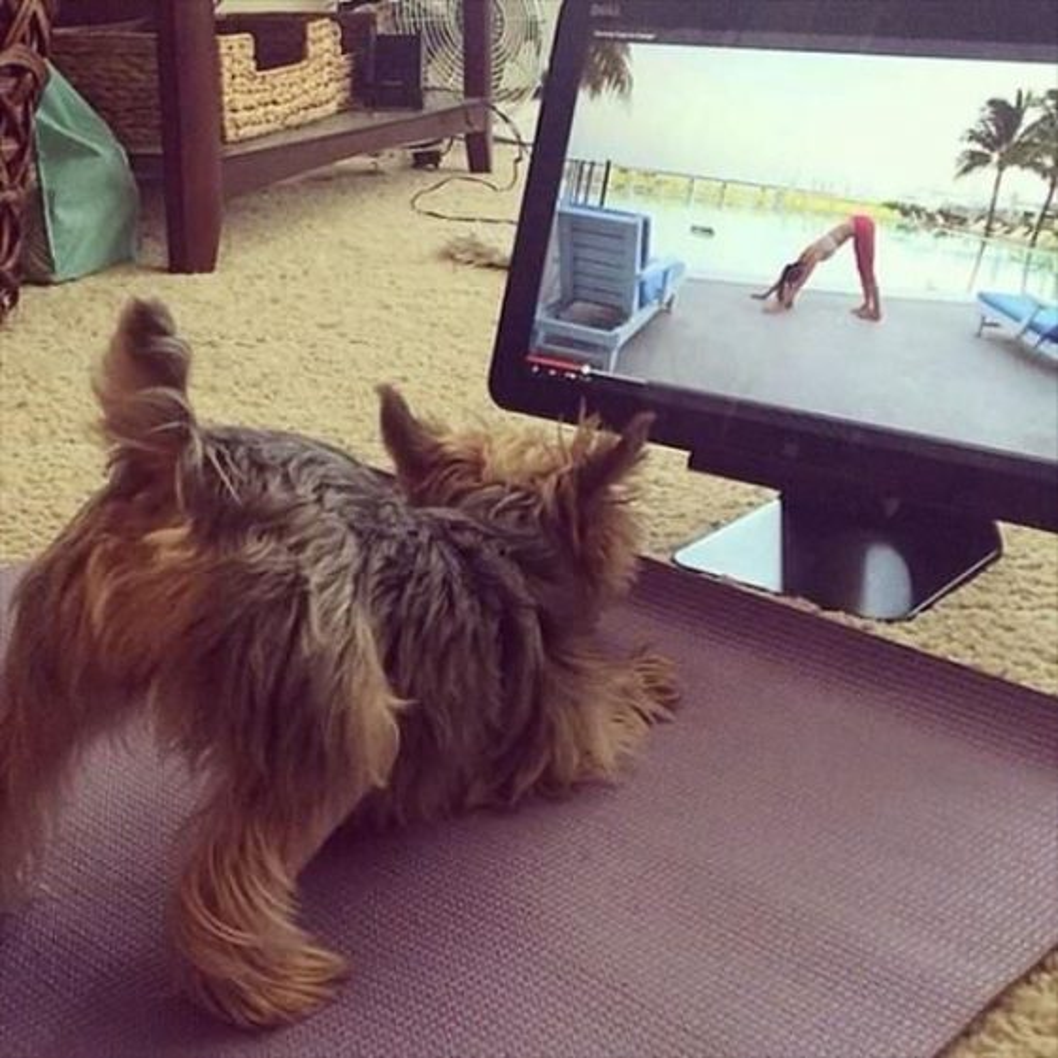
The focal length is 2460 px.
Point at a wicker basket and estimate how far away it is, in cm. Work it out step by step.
Location: (249, 76)
Edge pixels: (68, 76), (351, 76)
Size in the image = 351 - 68 = 283 px
True size ≈ 33.8 cm
Distance = focal length · true size / size in the image = 2460 · 33.8 / 283 = 293.8 cm
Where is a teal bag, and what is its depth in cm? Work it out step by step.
Location: (78, 191)
Edge pixels: (53, 66), (80, 276)
Size in the image = √((80 - 53)² + (276 - 66)²) = 212 px
True size ≈ 23.6 cm
Distance = focal length · true size / size in the image = 2460 · 23.6 / 212 = 273.8 cm
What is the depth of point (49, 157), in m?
2.717
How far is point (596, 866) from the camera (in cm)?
162.0
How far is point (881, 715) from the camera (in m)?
1.775
